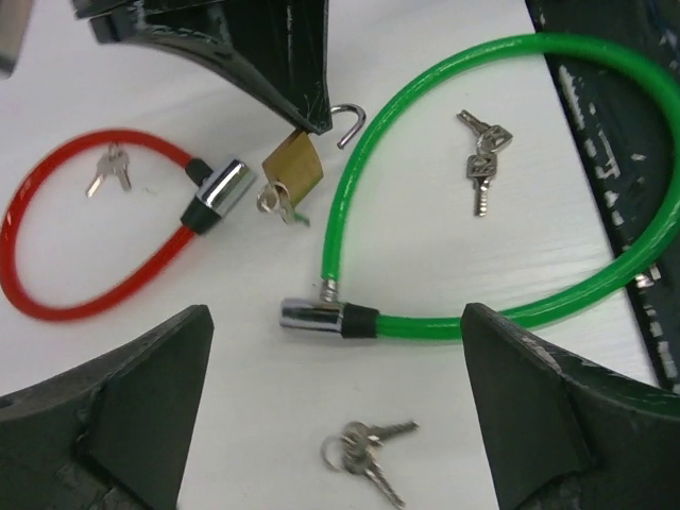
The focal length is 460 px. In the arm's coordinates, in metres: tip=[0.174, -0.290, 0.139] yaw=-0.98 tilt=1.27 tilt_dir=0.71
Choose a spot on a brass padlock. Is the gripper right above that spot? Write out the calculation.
Brass padlock: pixel (294, 172)
Going straight down, the gripper lands at: (418, 364)
Error right in the image ~ -0.053 m
Error up in the image ~ 0.104 m
Image right, in the arm's axes = (cos(yaw), sin(yaw)) = (cos(-0.98), sin(-0.98)) = (0.557, -0.830)
Image up, in the arm's axes = (-sin(yaw), cos(yaw)) = (0.830, 0.557)
Move = error right * image right + error up * image up = -0.053 * (0.557, -0.830) + 0.104 * (0.830, 0.557) = (0.057, 0.102) m
Goal = tip + move = (0.174, -0.290) + (0.057, 0.102) = (0.231, -0.188) m
Distance to move = sqrt(0.057**2 + 0.102**2) = 0.117 m
Lined up (within 0.02 m)? 0.117 >= 0.02, so no
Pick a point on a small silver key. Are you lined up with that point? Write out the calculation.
Small silver key: pixel (113, 164)
Going straight down, the gripper lands at: (418, 364)
Error right in the image ~ -0.250 m
Error up in the image ~ 0.181 m
Image right, in the arm's axes = (cos(yaw), sin(yaw)) = (cos(-0.98), sin(-0.98)) = (0.557, -0.830)
Image up, in the arm's axes = (-sin(yaw), cos(yaw)) = (0.830, 0.557)
Move = error right * image right + error up * image up = -0.250 * (0.557, -0.830) + 0.181 * (0.830, 0.557) = (0.011, 0.308) m
Goal = tip + move = (0.174, -0.290) + (0.011, 0.308) = (0.185, 0.018) m
Distance to move = sqrt(0.011**2 + 0.308**2) = 0.308 m
Lined up (within 0.02 m)? 0.308 >= 0.02, so no
